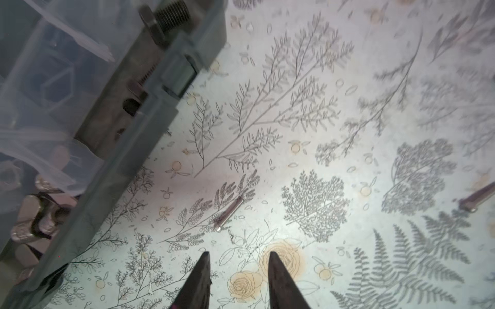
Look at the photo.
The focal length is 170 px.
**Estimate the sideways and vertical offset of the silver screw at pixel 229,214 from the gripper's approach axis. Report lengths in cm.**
Left: 1.2 centimetres / down: 2.3 centimetres

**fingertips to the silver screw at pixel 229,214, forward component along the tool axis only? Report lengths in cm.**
5.7 centimetres

